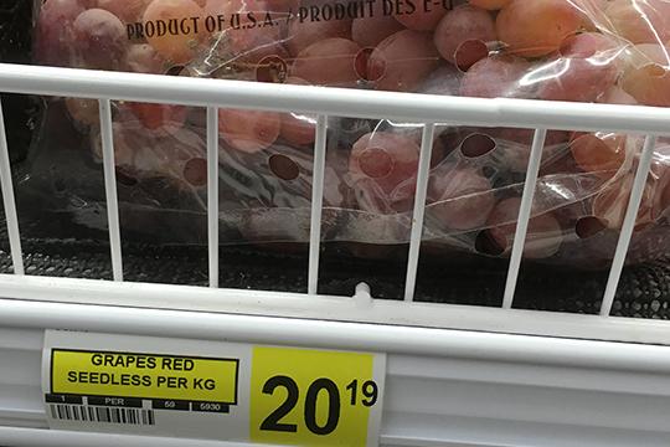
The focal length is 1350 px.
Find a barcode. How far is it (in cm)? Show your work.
Position in the image: (102, 414)
Opposite edges: (50, 411), (153, 417)
Size in the image = √((153 − 50)² + (417 − 411)²) = 103 px
True size ≈ 3.0 cm
Depth = focal length × true size / size in the image = 1350 × 3.0 / 103 = 39.3 cm
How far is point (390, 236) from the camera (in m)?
0.413
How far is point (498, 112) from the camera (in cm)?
35.3
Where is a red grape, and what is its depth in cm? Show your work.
Position in the image: (581, 68)
Opposite edges: (537, 94), (618, 46)
Size in the image = √((618 − 537)² + (94 − 46)²) = 94 px
True size ≈ 2.7 cm
Depth = focal length × true size / size in the image = 1350 × 2.7 / 94 = 38.8 cm
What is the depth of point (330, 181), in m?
0.410
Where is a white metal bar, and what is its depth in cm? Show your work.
Position in the image: (524, 216)
Opposite edges: (506, 308), (540, 128)
Size in the image = √((540 − 506)² + (308 − 128)²) = 183 px
True size ≈ 5.1 cm
Depth = focal length × true size / size in the image = 1350 × 5.1 / 183 = 37.6 cm
